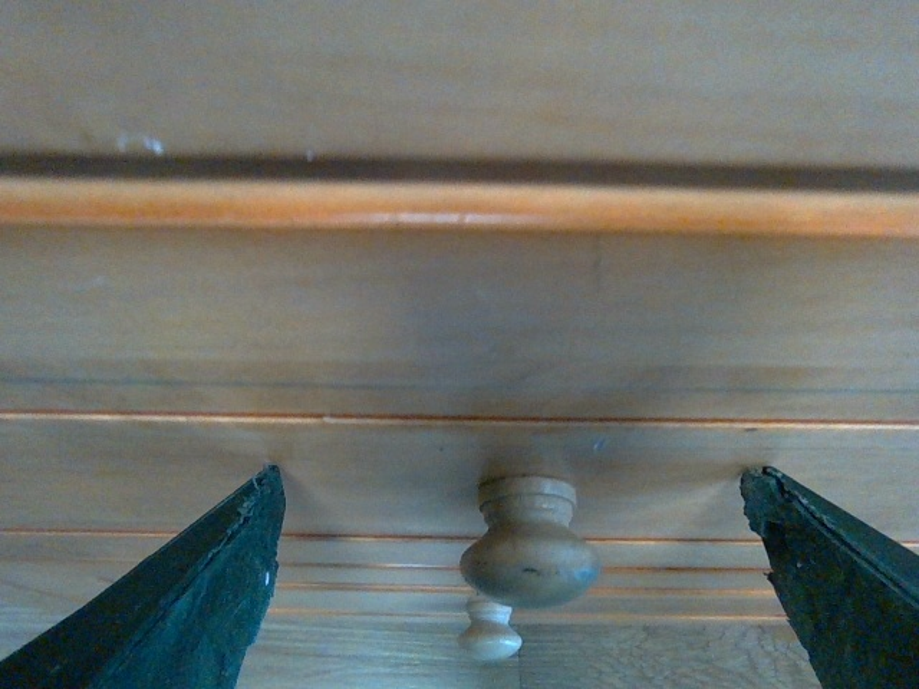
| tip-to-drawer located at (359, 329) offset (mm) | left: 19; up: 41; back: 21 |
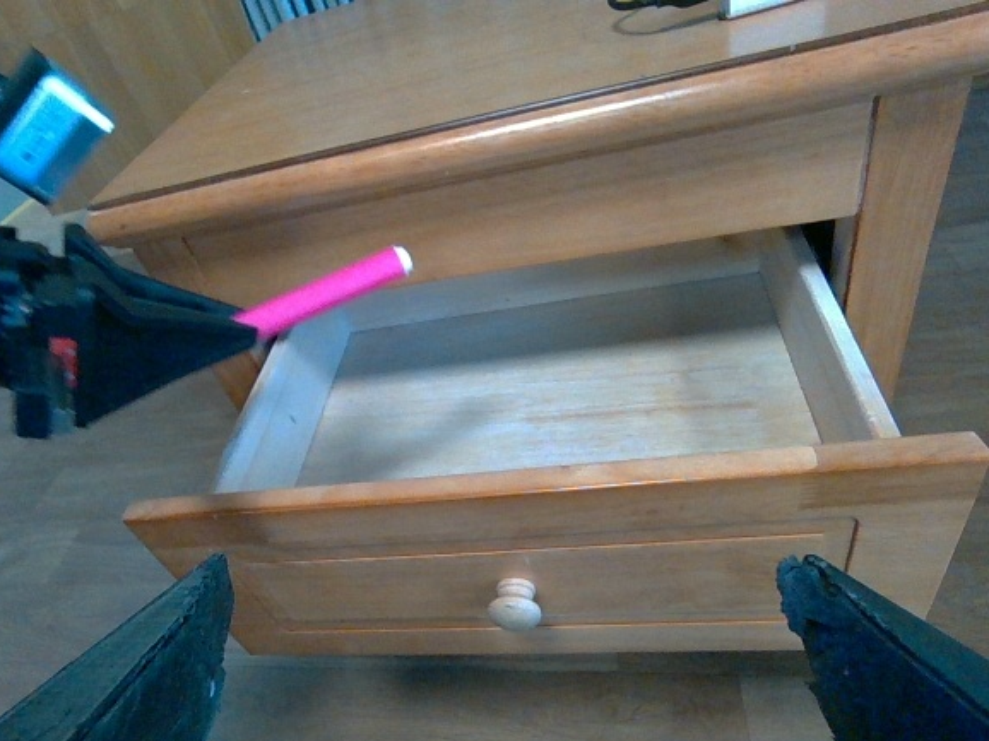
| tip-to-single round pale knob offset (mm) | right: 25; down: 167; forward: 160 |
